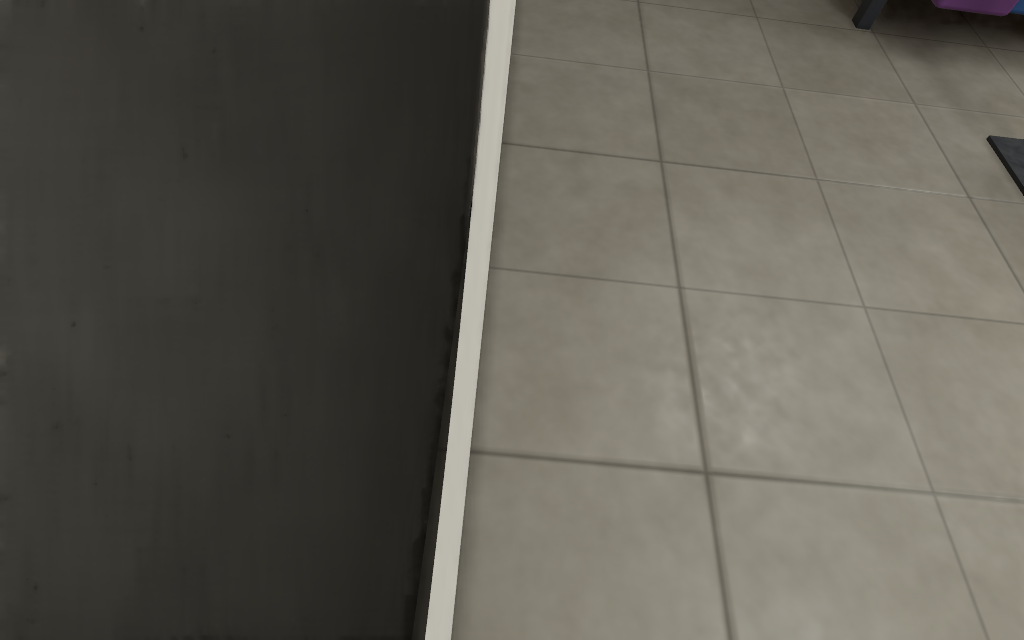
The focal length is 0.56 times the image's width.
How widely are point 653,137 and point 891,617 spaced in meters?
1.691

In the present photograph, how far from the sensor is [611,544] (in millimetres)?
1342

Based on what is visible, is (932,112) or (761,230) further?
(932,112)

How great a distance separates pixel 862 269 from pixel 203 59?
2184 mm

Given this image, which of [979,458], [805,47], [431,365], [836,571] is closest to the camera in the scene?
[431,365]

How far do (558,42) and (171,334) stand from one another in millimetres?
2731

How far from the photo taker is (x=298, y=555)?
0.292 m

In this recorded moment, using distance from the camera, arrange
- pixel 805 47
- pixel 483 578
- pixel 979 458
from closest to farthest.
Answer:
pixel 483 578 → pixel 979 458 → pixel 805 47

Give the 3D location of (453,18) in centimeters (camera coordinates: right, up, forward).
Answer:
(-7.8, 40.3, 77.5)

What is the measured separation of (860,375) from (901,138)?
130.6cm

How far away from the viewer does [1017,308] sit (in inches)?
75.03

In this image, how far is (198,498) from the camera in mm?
177

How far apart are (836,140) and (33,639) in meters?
2.758

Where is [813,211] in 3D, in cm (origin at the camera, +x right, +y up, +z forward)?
(108.3, 39.0, 208.4)

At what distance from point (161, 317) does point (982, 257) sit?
101.27 inches

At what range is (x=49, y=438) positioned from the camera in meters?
0.112

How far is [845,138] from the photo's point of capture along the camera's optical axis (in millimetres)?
2364

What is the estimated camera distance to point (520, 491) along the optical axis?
54.81 inches

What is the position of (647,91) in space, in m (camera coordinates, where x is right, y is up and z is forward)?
(0.565, 0.952, 2.418)

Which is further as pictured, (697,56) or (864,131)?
(697,56)

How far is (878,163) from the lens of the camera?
7.507 feet

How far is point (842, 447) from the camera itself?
5.073 ft

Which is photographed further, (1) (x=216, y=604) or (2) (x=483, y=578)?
(2) (x=483, y=578)
